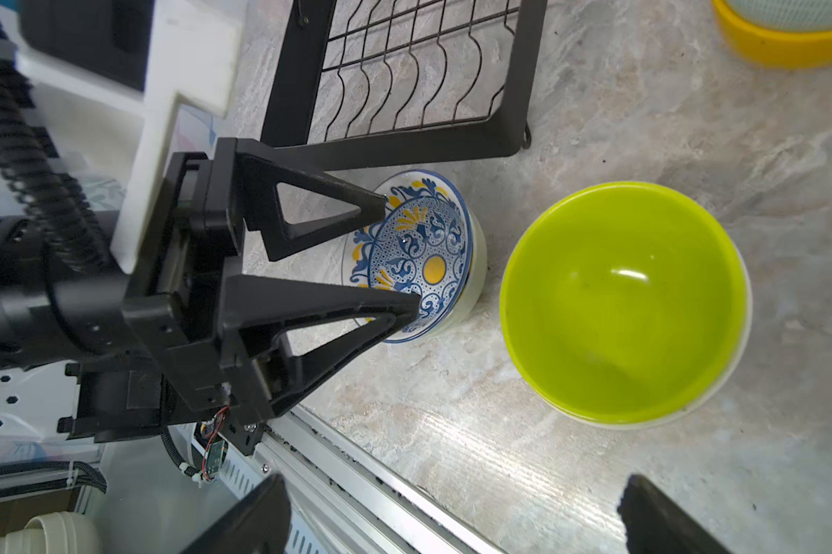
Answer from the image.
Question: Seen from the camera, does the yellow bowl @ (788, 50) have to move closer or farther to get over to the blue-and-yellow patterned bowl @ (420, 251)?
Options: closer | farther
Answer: farther

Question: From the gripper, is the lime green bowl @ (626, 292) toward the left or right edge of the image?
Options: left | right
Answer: right

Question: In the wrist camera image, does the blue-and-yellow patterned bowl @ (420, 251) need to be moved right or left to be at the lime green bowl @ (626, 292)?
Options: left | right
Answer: right

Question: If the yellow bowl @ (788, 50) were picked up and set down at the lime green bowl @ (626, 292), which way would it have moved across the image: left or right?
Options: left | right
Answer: left

